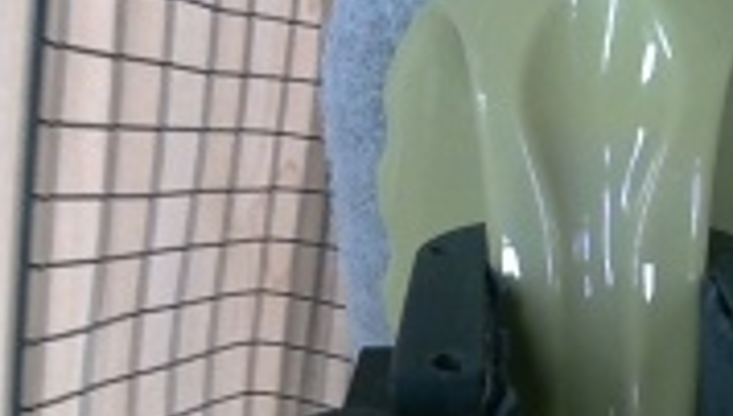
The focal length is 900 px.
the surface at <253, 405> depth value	243 millimetres.
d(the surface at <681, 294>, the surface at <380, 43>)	66 millimetres.
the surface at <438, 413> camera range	76 millimetres.
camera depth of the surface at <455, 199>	115 millimetres.
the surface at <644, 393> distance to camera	87 millimetres.
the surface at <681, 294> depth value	87 millimetres.
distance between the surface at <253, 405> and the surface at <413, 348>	170 millimetres.
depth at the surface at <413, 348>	81 millimetres.
